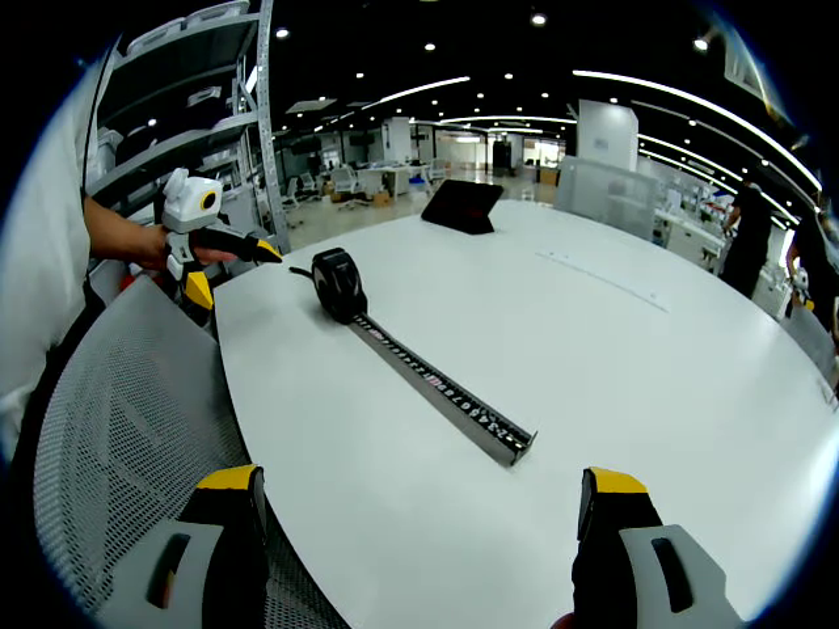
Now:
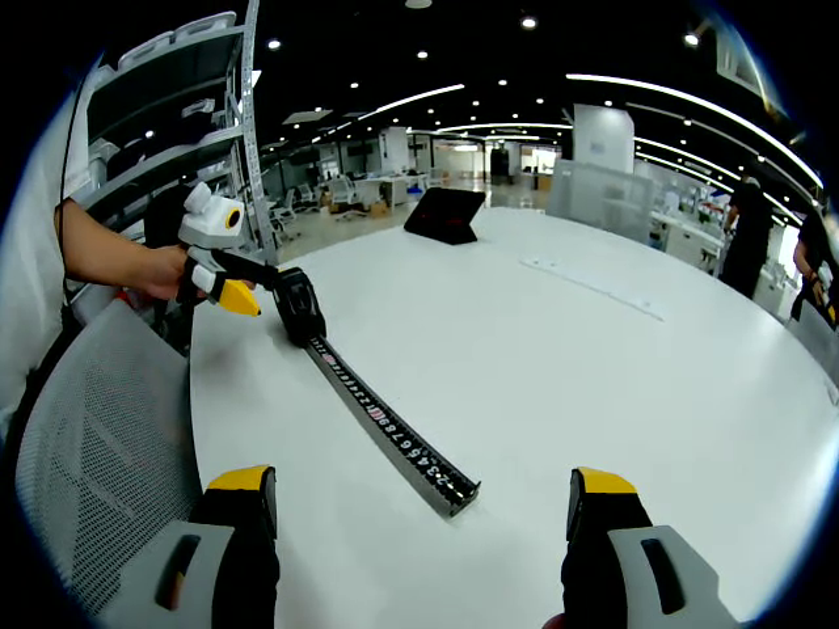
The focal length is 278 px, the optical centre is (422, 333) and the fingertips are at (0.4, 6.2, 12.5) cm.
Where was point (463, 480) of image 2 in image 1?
[520, 433]
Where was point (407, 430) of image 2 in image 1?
[464, 394]
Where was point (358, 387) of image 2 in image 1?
[410, 358]
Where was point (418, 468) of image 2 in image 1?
[480, 425]
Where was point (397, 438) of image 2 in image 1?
[457, 401]
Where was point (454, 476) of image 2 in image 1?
[512, 430]
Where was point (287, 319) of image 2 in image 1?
[328, 297]
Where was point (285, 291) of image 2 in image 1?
[330, 270]
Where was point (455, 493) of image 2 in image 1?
[514, 444]
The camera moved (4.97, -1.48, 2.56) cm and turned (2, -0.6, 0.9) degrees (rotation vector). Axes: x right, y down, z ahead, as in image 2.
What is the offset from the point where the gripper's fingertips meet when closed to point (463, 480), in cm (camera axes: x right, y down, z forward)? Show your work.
Match in image 1: (520, 433)
Lens distortion: too large to triangulate
Depth by eye ≈ 16.2 cm
Right of the camera ≈ 2.6 cm
Down from the camera ≈ 9.6 cm
From the fingertips = (right, down, depth) - fingertips = (2.6, 9.6, 16.2) - (0.4, 6.2, 12.5) = (2.2, 3.4, 3.7) cm
Between the fingers? no
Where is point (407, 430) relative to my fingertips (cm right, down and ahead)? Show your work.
Match in image 1: (464, 394)
Lens distortion: small
Without the rotation = (464, 394) rotated by (-2, 0.6, -0.9) degrees = (468, 404)
Shift in x = 468 - 407 = 61 px
Pixels from centre = 468 - 422 = 46 px
Depth = (focal length × move right - pixels from centre × move ahead) / shift = (278 × 4.97 - 46 × 2.56) / 61 = (1381.66 - 117.76) / 61 = 1263.9 / 61 = 20.7 cm
Right of the camera ≈ -1.2 cm
Down from the camera ≈ 7.5 cm
From the fingertips = (right, down, depth) - fingertips = (-1.2, 7.5, 20.7) - (0.4, 6.2, 12.5) = (-1.6, 1.3, 8.2) cm
Between the fingers? no
